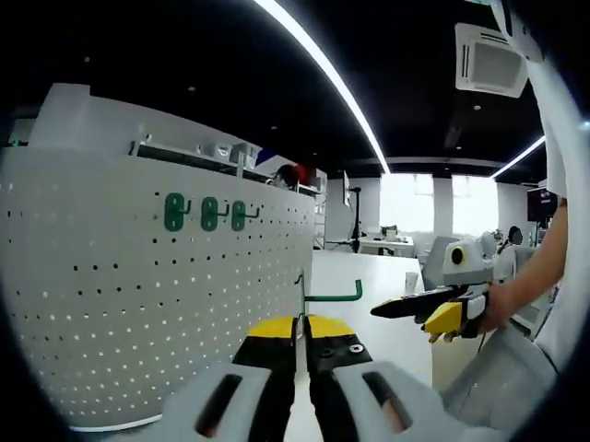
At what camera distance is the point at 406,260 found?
62.82 inches

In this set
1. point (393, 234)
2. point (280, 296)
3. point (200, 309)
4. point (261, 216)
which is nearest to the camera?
point (200, 309)

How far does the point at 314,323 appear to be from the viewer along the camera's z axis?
0.301 ft

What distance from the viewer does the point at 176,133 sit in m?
2.191

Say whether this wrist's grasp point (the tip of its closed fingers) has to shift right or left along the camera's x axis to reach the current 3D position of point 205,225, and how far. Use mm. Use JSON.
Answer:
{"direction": "left", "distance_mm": 118}

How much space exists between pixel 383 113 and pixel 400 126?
22.45 inches

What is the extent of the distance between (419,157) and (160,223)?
5479mm

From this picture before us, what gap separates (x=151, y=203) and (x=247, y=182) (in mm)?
155

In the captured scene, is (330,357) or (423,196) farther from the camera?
(423,196)

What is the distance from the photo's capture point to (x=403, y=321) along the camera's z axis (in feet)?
1.696

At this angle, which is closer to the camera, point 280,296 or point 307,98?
point 280,296

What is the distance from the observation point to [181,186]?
20.0 centimetres

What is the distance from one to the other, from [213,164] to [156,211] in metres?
2.681

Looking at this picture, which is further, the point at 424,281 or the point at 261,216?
the point at 424,281

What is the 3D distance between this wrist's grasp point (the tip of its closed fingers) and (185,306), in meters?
0.173

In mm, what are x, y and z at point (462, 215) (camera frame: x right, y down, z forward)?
(4735, -293, 4129)

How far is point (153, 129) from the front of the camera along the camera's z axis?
1.871 meters

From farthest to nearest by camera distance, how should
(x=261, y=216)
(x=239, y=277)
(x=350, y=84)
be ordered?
(x=350, y=84), (x=261, y=216), (x=239, y=277)

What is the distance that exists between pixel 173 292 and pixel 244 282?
12.4 centimetres

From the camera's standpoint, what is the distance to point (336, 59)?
165.9 cm

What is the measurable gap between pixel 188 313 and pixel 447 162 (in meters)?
5.698

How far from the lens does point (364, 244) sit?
3.454 metres

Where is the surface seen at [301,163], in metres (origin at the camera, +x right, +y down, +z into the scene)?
(0.111, -1.639, 5.012)

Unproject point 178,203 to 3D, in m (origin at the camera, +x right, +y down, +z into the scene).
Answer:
(-0.141, -0.025, 0.199)

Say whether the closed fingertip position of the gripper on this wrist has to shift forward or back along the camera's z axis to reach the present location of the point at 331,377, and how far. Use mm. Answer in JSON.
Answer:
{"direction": "back", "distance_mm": 75}

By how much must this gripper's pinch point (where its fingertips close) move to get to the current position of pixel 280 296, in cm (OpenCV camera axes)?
(-3.3, 9.6, 26.0)

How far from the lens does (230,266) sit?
0.273 meters
